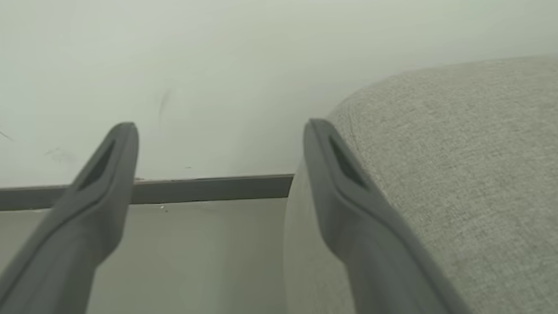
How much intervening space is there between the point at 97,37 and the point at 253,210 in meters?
0.356

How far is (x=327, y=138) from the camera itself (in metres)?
0.107

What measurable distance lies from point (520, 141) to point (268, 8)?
353mm

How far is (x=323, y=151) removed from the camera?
0.102 m

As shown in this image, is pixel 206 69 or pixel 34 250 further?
pixel 206 69

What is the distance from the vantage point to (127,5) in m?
0.487

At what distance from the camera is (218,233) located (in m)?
0.649

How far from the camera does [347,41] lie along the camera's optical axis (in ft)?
1.802

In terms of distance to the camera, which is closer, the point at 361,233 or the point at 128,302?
the point at 361,233

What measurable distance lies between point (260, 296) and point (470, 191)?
410 mm

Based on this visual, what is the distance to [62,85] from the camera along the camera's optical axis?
0.540 metres

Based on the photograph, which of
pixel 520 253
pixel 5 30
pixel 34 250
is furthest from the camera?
pixel 5 30

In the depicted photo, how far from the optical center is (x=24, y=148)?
0.594m

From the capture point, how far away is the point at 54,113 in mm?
565

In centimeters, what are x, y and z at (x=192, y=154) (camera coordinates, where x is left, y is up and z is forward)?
(13.1, 0.5, 63.3)

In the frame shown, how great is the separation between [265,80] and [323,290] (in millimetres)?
356

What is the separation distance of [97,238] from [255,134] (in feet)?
1.794

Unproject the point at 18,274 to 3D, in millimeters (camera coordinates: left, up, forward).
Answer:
(43, -20, 64)

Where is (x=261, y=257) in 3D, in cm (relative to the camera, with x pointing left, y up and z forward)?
(2.5, -14.6, 62.0)

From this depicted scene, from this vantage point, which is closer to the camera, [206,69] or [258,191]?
[206,69]

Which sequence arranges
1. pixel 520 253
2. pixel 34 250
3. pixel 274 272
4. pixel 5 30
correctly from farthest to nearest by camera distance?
pixel 274 272
pixel 5 30
pixel 520 253
pixel 34 250

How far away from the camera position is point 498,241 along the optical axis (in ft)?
0.633

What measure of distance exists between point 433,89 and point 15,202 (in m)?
0.659
